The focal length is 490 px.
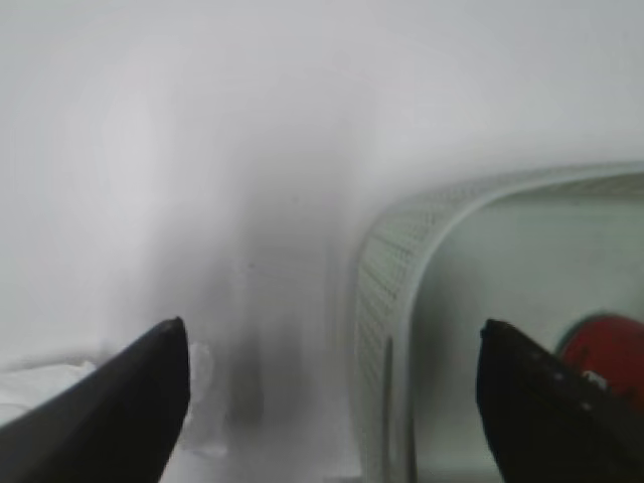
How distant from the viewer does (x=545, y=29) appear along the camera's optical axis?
0.218 meters

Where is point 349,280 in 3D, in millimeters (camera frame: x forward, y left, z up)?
(211, -10, -23)

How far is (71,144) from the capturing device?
18.3 cm

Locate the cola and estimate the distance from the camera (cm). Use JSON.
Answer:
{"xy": [604, 347], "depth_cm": 21.0}

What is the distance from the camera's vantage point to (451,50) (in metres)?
0.210

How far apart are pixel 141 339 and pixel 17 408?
0.345 ft

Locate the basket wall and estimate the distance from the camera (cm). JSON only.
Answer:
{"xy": [387, 302], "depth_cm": 21.4}

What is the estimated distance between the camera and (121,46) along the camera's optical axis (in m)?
0.182

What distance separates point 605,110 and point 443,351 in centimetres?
13.3

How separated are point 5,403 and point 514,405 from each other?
17.1 centimetres

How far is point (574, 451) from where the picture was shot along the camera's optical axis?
7.8 centimetres

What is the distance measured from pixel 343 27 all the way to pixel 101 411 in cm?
16.6

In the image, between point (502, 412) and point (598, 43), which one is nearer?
point (502, 412)

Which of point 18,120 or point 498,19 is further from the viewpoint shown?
point 498,19

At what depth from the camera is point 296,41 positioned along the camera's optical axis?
195mm

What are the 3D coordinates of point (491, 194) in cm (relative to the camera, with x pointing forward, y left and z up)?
(21.7, -7.3, 1.4)

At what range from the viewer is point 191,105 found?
190 mm

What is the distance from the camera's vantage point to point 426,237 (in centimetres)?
21.4
